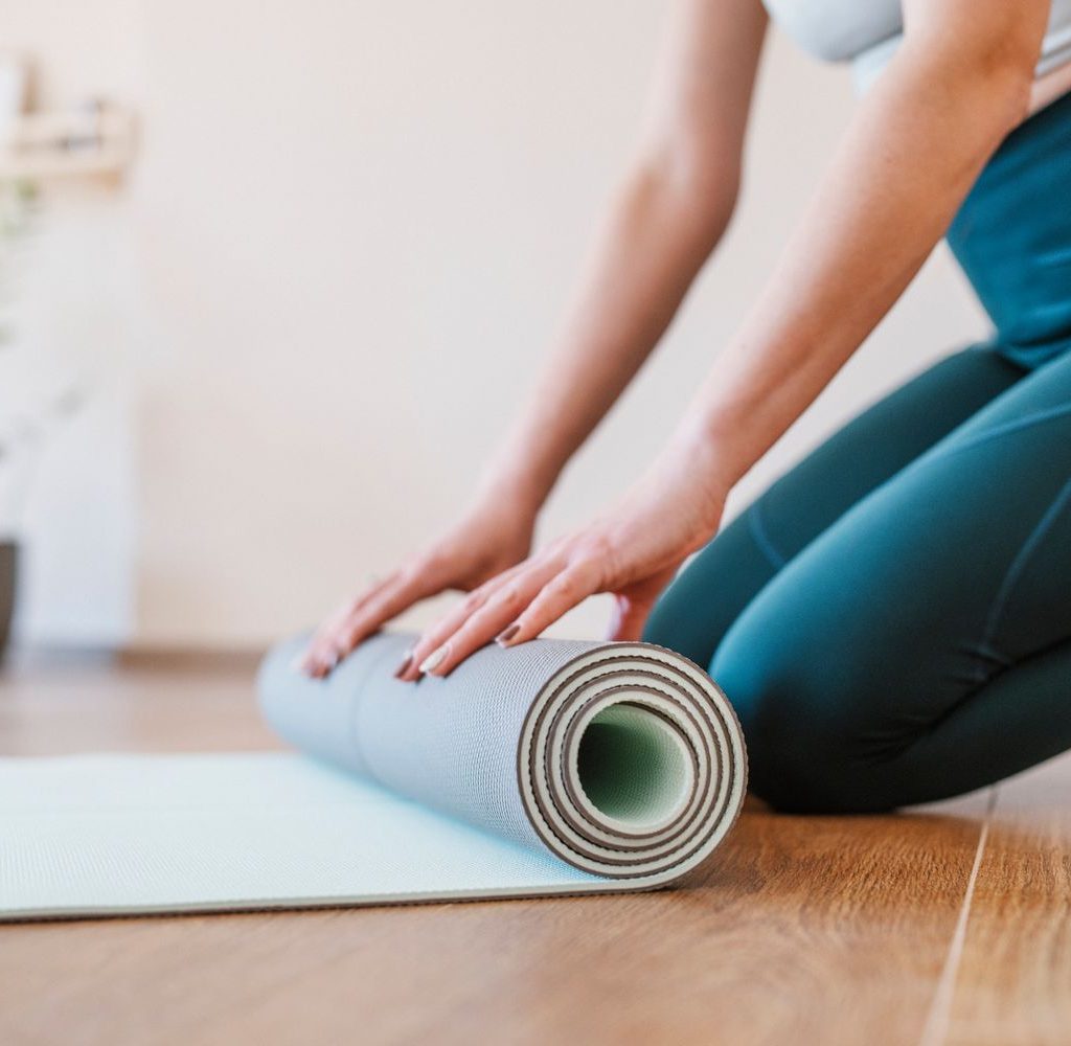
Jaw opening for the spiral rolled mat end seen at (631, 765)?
I'd estimate 11.0 cm.
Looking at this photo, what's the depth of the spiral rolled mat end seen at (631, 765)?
The depth is 102.6 cm.
